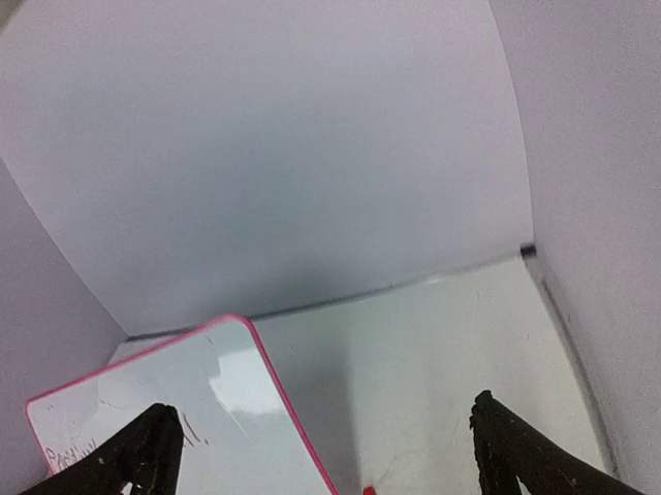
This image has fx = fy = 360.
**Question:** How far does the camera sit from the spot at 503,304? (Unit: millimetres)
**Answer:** 534 mm

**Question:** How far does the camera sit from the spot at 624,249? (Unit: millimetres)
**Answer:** 269 mm

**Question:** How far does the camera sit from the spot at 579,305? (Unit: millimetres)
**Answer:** 422 mm

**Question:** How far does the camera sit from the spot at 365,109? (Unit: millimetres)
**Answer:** 532 mm

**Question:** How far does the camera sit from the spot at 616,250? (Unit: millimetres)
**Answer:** 289 mm

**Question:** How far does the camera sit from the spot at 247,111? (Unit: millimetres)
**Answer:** 557 mm

